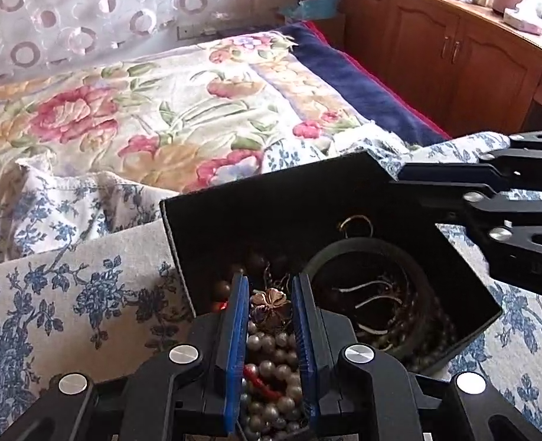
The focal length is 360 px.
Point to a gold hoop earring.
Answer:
[355, 227]

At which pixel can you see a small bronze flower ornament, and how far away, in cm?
(269, 299), 19.2 cm

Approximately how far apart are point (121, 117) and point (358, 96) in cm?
65.0

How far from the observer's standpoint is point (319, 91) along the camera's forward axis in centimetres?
98.0

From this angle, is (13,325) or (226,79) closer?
(13,325)

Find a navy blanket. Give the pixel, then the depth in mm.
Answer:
[361,88], 997 mm

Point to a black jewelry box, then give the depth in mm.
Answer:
(272, 200), 204 mm

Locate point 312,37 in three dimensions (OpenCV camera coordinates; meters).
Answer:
(0.152, -0.670, 1.213)

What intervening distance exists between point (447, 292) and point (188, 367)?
14.7 cm

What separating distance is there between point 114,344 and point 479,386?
0.593 feet

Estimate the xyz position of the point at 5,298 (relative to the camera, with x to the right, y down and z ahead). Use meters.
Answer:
(-0.176, 0.055, 0.191)

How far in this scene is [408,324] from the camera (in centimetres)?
16.9

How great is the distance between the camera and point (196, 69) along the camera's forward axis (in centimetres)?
104.7

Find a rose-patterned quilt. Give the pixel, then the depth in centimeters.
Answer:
(130,117), 85.3 centimeters

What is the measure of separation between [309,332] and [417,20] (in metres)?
1.592

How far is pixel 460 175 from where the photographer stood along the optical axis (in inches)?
6.18

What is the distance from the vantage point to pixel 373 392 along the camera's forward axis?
0.222ft

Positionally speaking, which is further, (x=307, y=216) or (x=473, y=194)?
(x=307, y=216)

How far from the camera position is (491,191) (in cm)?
13.7

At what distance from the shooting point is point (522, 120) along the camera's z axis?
3.416ft

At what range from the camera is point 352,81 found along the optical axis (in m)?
1.026

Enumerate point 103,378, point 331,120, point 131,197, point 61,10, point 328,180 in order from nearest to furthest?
point 103,378 → point 328,180 → point 131,197 → point 331,120 → point 61,10
